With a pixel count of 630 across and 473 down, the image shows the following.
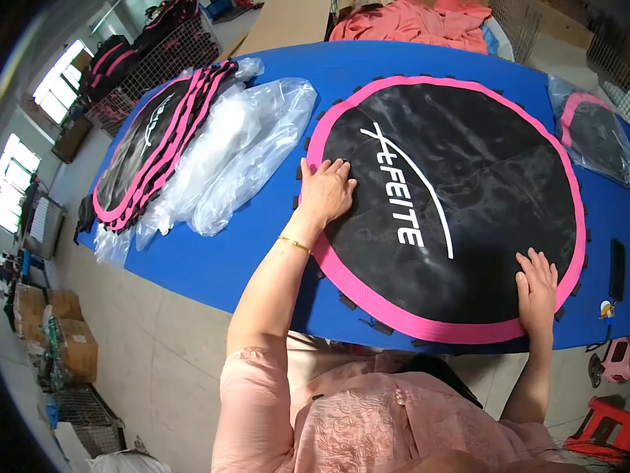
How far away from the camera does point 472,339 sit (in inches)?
13.22

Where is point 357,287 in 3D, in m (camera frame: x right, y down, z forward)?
(0.075, 0.090, 0.423)

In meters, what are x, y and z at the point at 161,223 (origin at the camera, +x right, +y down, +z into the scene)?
(-0.437, -0.035, 0.587)

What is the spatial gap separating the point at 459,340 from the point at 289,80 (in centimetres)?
78.6

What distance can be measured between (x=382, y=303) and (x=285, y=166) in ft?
1.254

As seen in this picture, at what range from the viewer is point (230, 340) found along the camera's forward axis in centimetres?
32.4

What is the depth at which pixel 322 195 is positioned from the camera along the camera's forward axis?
40.6cm

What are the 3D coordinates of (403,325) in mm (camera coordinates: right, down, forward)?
(150, 156, 381)

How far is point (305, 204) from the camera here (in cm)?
41.1

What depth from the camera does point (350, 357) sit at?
53.6 centimetres

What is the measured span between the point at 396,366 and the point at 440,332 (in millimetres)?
141

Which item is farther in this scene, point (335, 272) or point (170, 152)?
point (170, 152)

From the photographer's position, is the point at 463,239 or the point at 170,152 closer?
the point at 463,239

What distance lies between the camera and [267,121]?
1.854ft

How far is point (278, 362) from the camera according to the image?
0.313 m

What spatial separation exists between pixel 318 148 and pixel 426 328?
44.6 centimetres

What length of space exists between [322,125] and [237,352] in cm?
50.6

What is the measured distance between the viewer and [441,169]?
1.479 feet

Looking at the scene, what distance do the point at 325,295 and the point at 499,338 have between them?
0.341 meters

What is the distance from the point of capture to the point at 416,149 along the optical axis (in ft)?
1.584
